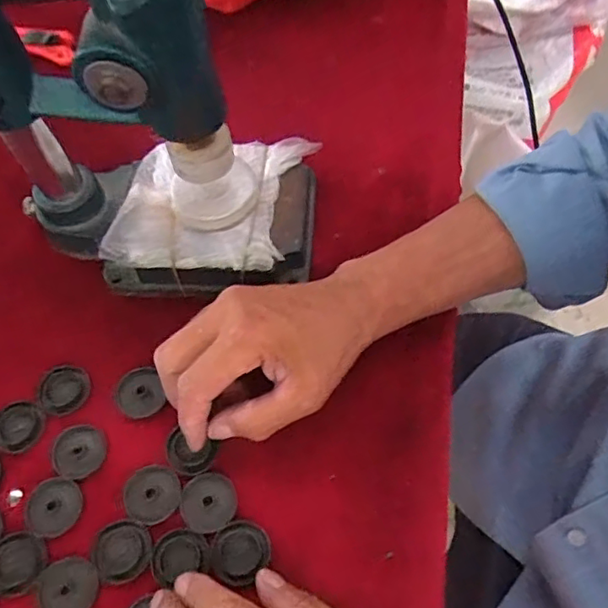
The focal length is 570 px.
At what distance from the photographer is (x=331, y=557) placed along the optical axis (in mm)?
323

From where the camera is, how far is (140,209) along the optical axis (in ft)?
1.278

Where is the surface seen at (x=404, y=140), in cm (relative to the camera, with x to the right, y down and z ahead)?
(8.4, -13.7, 47.9)

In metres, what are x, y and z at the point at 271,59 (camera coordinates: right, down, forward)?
(-0.029, -0.221, 0.518)

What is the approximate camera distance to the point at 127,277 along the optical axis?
0.404 meters

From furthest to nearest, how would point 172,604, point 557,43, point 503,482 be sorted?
point 557,43
point 503,482
point 172,604

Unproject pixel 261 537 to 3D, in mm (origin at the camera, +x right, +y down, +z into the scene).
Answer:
(-24, 133, 327)

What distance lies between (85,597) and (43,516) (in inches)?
2.11

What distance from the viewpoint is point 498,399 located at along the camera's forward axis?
534 mm

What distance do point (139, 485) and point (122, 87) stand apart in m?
0.222

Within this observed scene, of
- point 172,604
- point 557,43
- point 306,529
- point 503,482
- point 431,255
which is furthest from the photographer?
point 557,43

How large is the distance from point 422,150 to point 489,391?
0.233 metres

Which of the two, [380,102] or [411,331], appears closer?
[411,331]

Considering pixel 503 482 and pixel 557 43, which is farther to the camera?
pixel 557 43

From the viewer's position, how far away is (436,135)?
1.555ft

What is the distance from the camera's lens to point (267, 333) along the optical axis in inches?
12.13

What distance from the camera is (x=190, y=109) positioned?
12.13 inches

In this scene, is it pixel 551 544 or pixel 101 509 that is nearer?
pixel 101 509

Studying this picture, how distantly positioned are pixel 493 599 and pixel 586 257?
27.2 centimetres

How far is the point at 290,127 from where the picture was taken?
0.487 metres

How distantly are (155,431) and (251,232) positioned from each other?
14.4 cm

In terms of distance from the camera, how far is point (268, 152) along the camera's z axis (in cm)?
42.7

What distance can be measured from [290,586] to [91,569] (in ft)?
0.376
